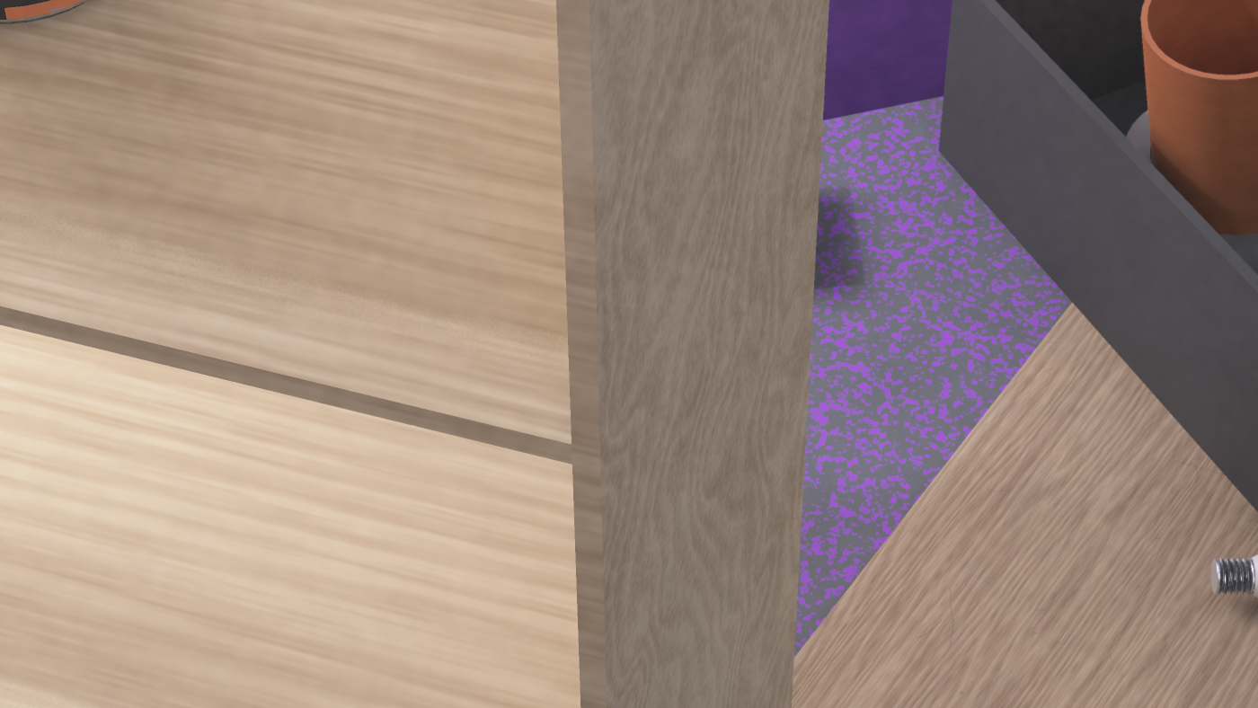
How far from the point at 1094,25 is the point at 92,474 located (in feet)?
2.190

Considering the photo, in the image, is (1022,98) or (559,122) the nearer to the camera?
(559,122)

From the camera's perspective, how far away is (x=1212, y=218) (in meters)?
1.401

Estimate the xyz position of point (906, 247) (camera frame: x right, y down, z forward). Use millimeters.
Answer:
(143, -55, 1484)

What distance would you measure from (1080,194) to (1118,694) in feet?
0.855

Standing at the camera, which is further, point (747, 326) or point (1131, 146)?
point (1131, 146)

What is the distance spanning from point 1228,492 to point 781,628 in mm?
329

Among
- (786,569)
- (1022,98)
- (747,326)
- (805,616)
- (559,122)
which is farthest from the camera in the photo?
(1022,98)

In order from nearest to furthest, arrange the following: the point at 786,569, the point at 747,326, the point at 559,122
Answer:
1. the point at 559,122
2. the point at 747,326
3. the point at 786,569

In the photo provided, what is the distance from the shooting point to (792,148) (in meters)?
0.922

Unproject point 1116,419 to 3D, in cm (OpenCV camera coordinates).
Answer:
(23.7, 3.2, 139.6)

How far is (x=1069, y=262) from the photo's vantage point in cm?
143.9

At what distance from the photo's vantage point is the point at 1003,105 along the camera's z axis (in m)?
1.446

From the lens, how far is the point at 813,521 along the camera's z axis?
1356 mm

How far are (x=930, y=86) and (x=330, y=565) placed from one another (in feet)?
2.817

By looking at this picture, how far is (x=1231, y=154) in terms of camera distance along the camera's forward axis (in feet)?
4.467

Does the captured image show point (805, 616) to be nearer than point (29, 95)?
No

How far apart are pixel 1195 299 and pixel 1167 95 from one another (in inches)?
3.88

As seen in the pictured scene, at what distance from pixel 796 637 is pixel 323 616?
34.8cm

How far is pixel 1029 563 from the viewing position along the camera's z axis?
1.334m

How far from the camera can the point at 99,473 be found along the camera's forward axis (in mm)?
1063

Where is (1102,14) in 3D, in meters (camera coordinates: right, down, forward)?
(0.249, -0.178, 1.510)

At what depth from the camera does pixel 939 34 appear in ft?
5.809
